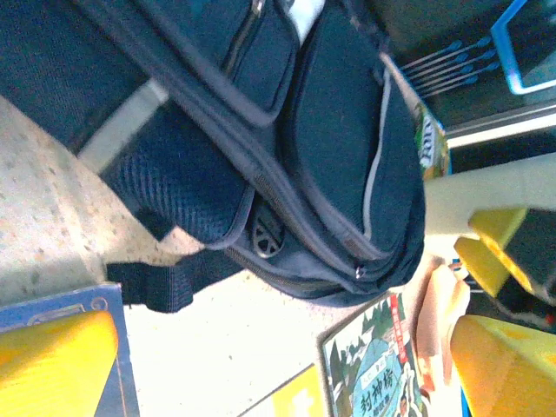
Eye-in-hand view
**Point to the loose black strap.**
(165,285)

